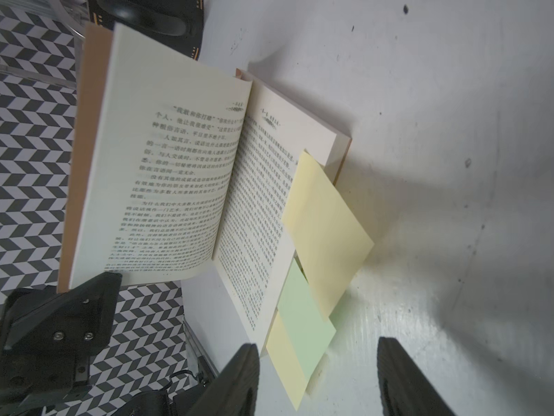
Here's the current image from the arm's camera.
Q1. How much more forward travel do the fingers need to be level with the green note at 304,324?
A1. It's 52 mm.

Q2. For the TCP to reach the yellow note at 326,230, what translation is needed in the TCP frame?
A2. Shift 16 mm to the right, 22 mm up and 51 mm forward.

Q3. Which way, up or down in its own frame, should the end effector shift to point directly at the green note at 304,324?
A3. In gripper coordinates, pointing straight at the green note at 304,324 requires the gripper to move down.

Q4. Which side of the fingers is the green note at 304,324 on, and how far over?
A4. From here, 5 mm to the right.

